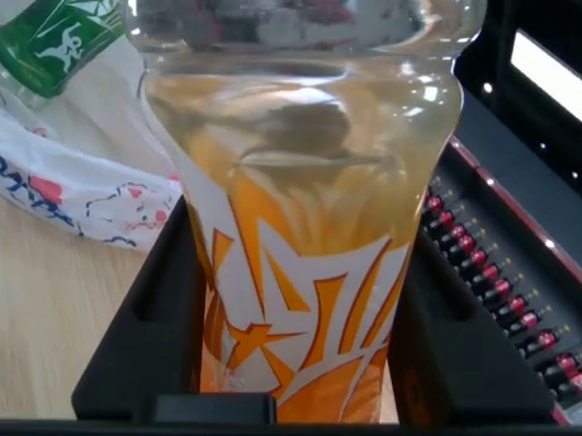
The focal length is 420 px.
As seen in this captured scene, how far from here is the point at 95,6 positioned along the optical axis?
0.293m

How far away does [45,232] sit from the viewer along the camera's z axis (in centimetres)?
30.8

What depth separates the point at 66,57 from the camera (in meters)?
0.300

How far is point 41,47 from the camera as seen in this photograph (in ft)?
0.944

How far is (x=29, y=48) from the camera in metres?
0.285

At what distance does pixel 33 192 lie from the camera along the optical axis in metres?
0.281
